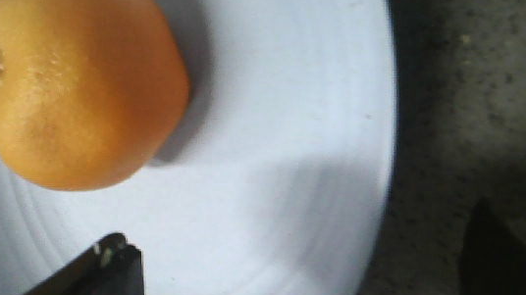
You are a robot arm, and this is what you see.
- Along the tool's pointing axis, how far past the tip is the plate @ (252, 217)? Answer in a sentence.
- The plate @ (252, 217) lies ahead of the gripper tips, along the gripper axis, by 55 millimeters.
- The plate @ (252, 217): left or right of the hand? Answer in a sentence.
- To bring the tool in line with the plate @ (252, 217), nudge it left.
